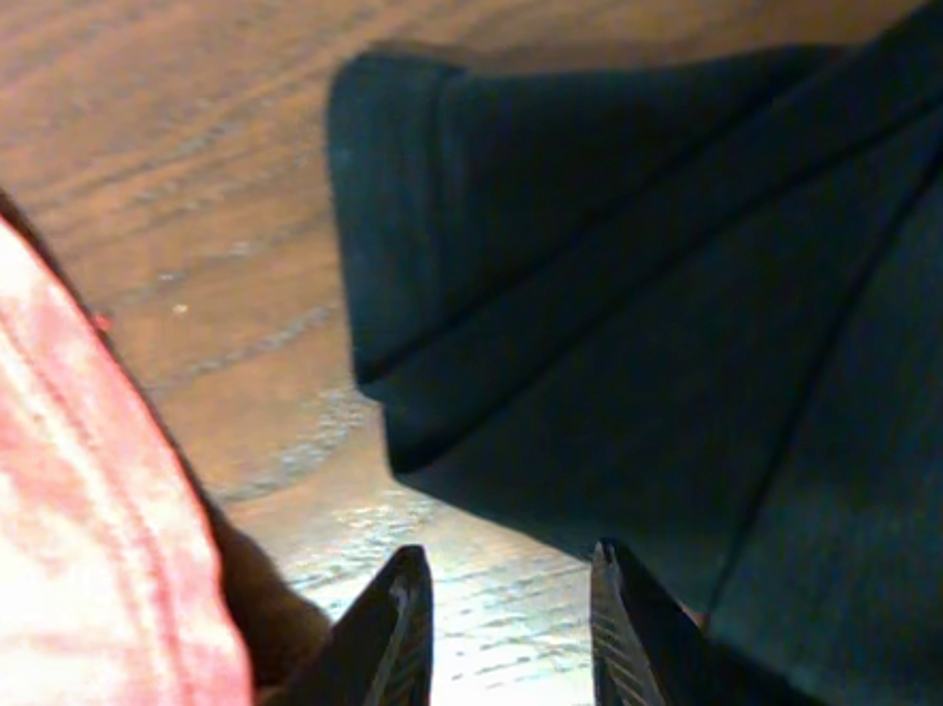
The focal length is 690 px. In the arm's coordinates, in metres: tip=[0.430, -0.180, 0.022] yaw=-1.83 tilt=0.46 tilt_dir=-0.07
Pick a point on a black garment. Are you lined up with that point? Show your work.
Black garment: pixel (771, 325)
Spot straight below the gripper: (521, 540)
Gap right in the picture ≈ 0.044 m
Gap up in the picture ≈ 0.038 m
Picture right, in the arm's axes = (cos(yaw), sin(yaw)) = (cos(-1.83), sin(-1.83)) = (-0.256, -0.967)
Picture up, in the arm's axes = (-sin(yaw), cos(yaw)) = (0.967, -0.256)
Move = gap right × picture right + gap up × picture up = 0.044 × (-0.256, -0.967) + 0.038 × (0.967, -0.256) = (0.025, -0.052) m
Goal = tip + move = (0.430, -0.180) + (0.025, -0.052) = (0.455, -0.232) m
Distance to move = √(0.025² + (-0.052)²) = 0.058 m
Lined up (within 0.02 m)? 0.058 ≥ 0.02, so no
